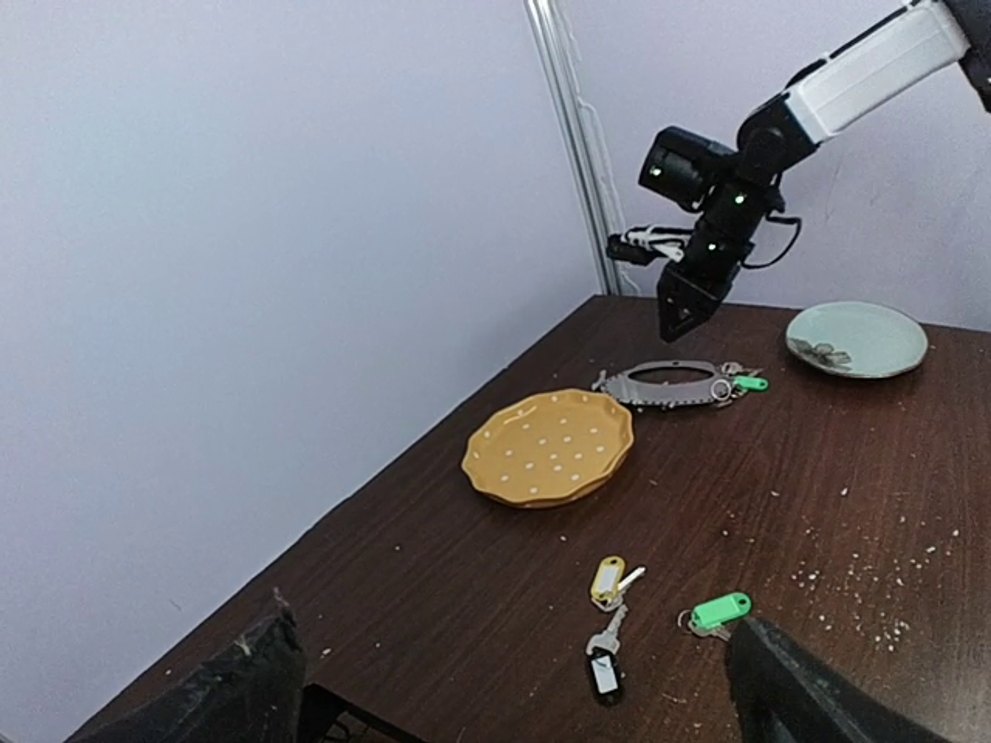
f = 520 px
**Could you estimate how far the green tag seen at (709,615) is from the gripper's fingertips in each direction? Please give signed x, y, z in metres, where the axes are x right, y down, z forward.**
[0.152, 0.123, 0.261]

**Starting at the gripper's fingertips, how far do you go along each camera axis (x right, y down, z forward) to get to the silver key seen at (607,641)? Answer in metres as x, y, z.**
[0.074, 0.145, 0.273]

